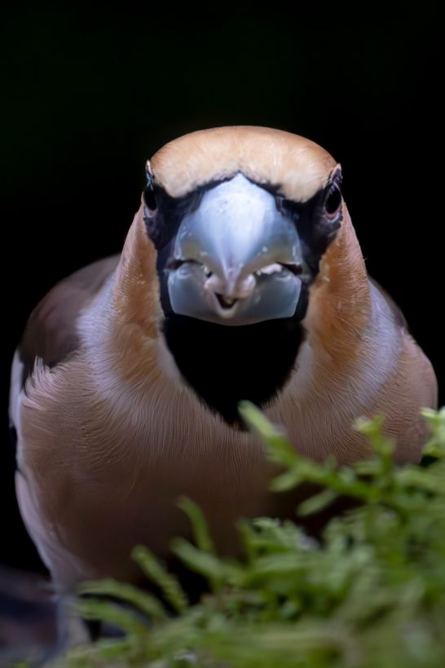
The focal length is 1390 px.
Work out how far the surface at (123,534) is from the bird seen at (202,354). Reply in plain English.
Best guess: 3.8 centimetres.
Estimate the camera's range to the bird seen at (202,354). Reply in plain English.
Looks like 19.0 centimetres.
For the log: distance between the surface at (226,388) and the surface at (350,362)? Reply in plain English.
About 1.9 centimetres.
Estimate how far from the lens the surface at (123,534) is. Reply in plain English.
Its depth is about 21.2 centimetres.
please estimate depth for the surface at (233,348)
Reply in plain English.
It's 18.7 centimetres away.
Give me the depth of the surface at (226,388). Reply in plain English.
The depth is 19.4 centimetres.
